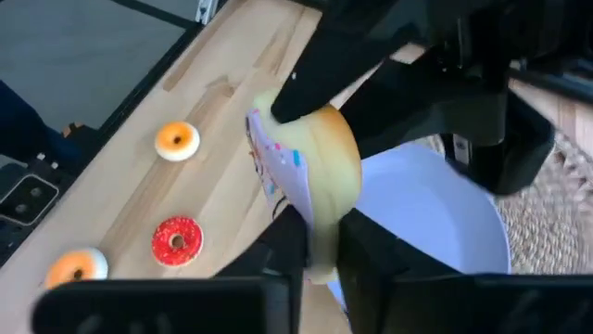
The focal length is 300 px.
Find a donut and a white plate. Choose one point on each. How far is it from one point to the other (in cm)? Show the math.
Donut: at (178, 135), depth ≈ 33.9 cm
White plate: at (422, 202), depth ≈ 33.4 cm
Difference in the image plane ≈ 28.4 cm
Depth difference = 33.9 − 33.4 = 0.5 cm
Distance = √(difference in the image plane² + depth difference²) = √(28.4² + 0.5²) = 28.4 cm
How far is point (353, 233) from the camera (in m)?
0.079
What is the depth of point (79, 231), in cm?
30.1
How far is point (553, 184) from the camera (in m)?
0.361
